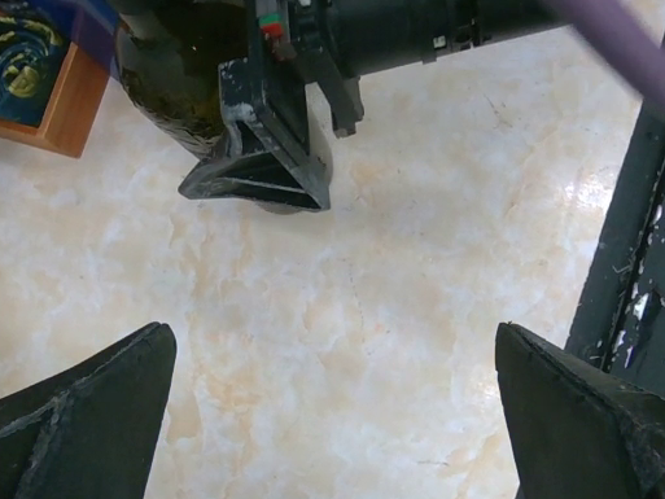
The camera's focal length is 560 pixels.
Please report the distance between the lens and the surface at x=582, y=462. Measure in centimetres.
~9.6 cm.

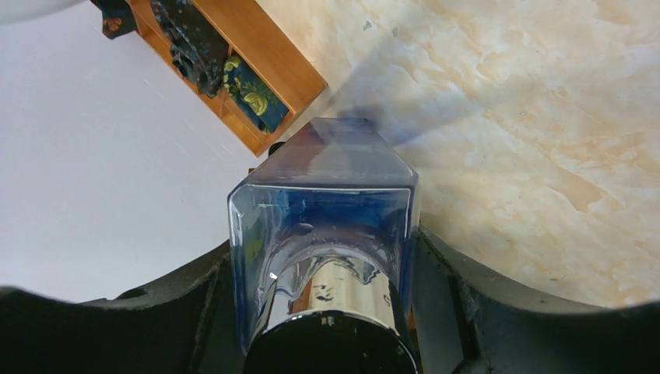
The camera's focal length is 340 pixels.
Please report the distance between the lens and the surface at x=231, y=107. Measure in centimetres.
~48.0 cm.

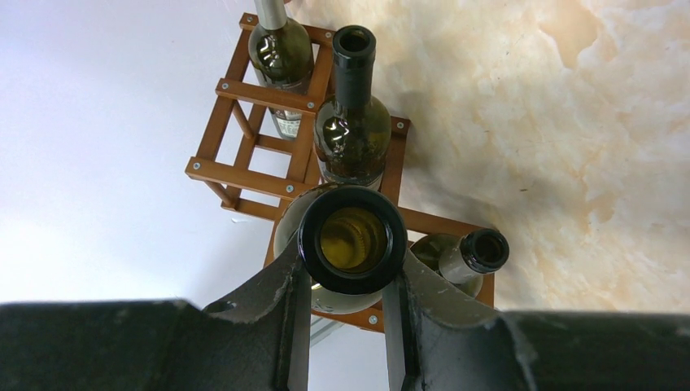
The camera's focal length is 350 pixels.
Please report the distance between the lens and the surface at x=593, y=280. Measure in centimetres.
~26.7 cm.

